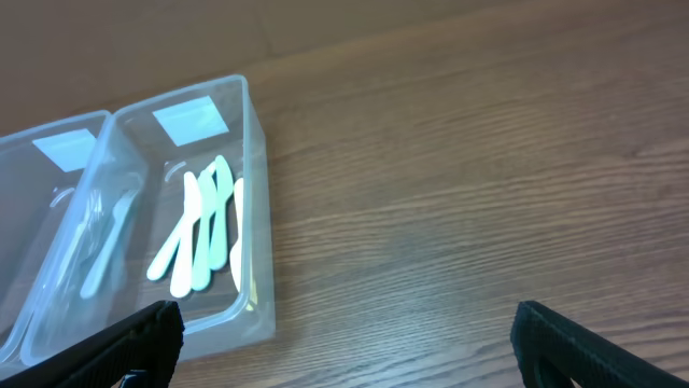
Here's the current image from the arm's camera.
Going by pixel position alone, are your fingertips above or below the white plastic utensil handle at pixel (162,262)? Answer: Below.
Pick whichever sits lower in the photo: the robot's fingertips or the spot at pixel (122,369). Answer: The spot at pixel (122,369).
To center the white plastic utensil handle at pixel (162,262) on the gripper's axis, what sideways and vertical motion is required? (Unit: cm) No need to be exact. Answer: Left by 21cm, then down by 17cm.
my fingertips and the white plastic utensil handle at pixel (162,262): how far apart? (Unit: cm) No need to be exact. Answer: 38cm.
